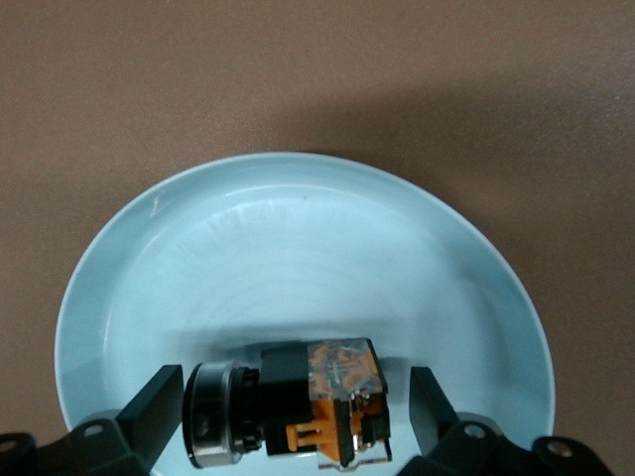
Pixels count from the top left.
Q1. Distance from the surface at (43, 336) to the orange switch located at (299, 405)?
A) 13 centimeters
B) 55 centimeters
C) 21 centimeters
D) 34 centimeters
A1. A

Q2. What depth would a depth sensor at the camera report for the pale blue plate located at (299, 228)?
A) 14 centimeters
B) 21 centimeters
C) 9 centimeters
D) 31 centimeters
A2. A

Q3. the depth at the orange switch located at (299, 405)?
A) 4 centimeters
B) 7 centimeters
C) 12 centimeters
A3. C

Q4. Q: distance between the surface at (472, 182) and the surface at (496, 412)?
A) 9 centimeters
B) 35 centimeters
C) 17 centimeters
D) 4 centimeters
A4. A

